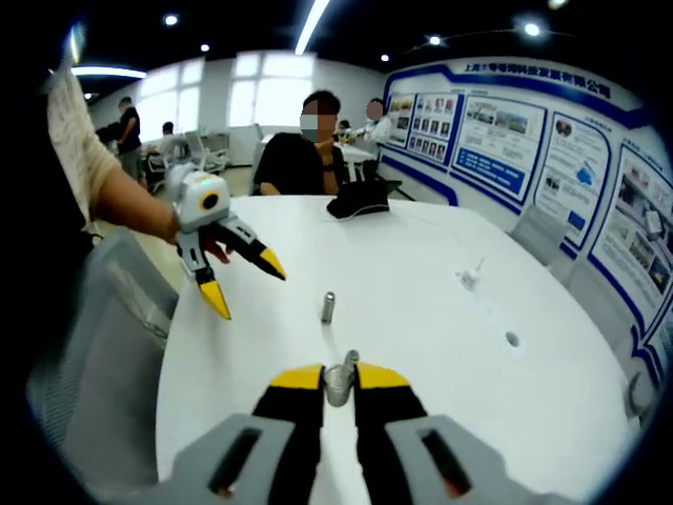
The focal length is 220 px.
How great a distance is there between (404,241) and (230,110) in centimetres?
459.6

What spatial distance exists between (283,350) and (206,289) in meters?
0.128

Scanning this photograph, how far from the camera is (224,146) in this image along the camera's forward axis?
3.598 m

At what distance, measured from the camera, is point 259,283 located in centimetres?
37.1

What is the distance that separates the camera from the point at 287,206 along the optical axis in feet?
2.183

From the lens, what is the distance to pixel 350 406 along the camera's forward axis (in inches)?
8.65

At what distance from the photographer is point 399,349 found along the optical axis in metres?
0.296

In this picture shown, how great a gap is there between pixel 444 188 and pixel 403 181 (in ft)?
3.440

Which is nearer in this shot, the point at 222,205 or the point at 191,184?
the point at 191,184

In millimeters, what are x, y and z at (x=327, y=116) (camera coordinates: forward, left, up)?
(794, 52, 610)

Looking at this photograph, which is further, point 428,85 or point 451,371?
point 428,85

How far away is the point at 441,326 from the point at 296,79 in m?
4.772

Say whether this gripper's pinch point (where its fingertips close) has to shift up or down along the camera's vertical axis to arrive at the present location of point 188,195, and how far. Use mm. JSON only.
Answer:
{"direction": "up", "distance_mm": 137}

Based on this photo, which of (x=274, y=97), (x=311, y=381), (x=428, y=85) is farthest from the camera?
(x=274, y=97)

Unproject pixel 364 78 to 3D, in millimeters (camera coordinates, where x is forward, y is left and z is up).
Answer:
(3453, -513, 3805)

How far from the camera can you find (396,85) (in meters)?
3.164

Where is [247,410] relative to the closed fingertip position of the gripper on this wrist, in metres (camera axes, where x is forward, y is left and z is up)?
(0.068, 0.109, -0.109)

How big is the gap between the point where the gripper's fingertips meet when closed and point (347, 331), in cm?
19.5

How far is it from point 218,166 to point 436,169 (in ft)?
9.386

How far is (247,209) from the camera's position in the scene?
24.27 inches

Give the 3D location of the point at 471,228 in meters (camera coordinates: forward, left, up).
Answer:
(0.768, -0.527, 0.126)

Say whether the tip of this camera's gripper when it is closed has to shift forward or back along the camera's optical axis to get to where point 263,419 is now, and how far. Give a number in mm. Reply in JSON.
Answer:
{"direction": "back", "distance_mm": 73}

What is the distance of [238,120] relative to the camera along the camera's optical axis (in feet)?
11.235

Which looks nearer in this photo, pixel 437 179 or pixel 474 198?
pixel 474 198

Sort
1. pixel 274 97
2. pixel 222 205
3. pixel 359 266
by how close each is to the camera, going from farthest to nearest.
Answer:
1. pixel 274 97
2. pixel 359 266
3. pixel 222 205

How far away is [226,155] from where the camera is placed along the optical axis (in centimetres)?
231.8

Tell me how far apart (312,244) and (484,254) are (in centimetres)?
53.2
